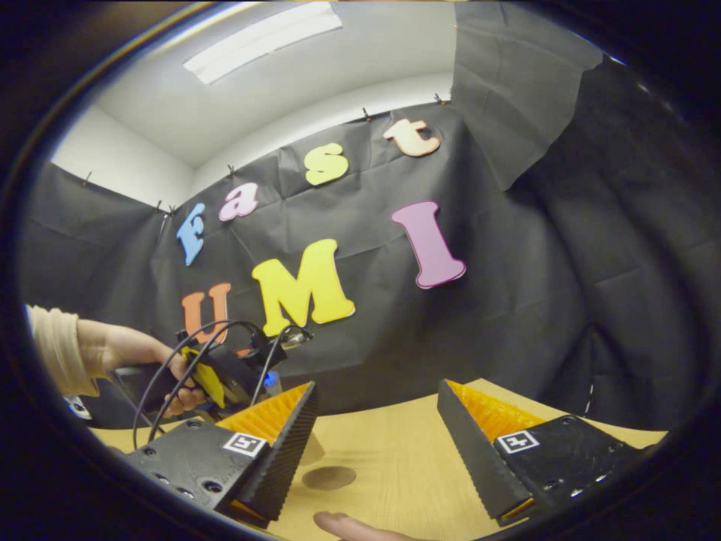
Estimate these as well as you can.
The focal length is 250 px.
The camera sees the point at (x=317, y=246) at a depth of 857 mm.
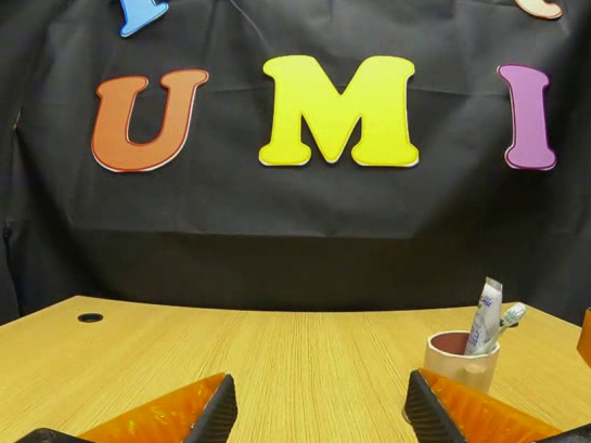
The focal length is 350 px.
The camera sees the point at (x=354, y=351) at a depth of 491 mm.
